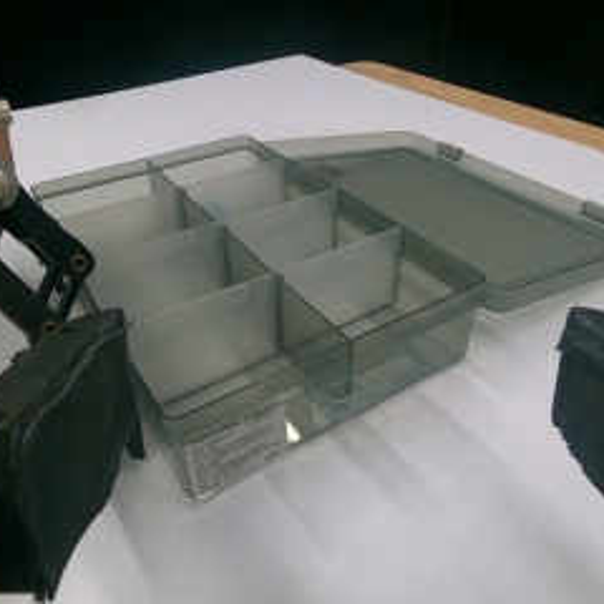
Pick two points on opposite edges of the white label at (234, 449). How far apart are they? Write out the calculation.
Real span ≈ 3.4 cm
Edges: (190, 472), (285, 425)
Apparent span = √((285 - 190)² + (472 - 425)²) = 106 px
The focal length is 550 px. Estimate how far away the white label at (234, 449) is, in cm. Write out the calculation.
Depth = focal length · real span / apparent span = 550 · 3.4 / 106 = 17.6 cm
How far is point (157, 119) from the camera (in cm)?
49.4
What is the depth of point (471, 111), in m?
0.476
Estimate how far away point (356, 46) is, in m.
1.036
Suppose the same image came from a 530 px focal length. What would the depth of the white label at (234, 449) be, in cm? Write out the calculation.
Depth = focal length · real span / apparent span = 530 · 3.4 / 106 = 17.0 cm
